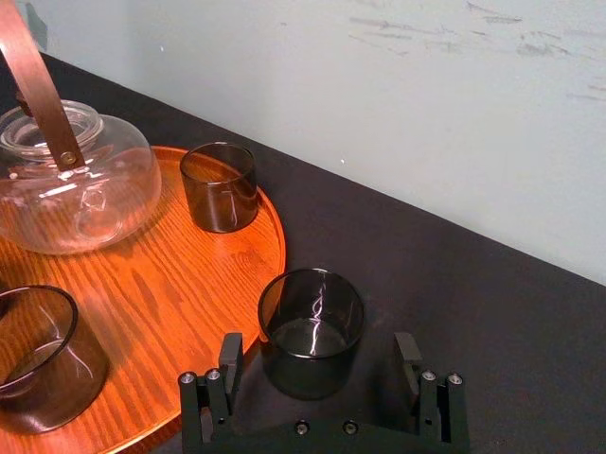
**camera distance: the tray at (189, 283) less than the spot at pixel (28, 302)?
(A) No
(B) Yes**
(A)

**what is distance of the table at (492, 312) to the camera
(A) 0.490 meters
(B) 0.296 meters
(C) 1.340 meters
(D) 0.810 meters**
(B)

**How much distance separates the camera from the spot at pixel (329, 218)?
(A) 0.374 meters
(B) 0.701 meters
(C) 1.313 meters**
(A)

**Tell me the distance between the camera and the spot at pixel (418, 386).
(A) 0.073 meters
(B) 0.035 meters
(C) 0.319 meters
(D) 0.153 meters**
(D)

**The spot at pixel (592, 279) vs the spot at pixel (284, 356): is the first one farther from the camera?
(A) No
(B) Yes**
(B)

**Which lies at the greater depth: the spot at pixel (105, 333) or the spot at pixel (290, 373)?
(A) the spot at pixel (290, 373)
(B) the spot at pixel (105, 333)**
(B)

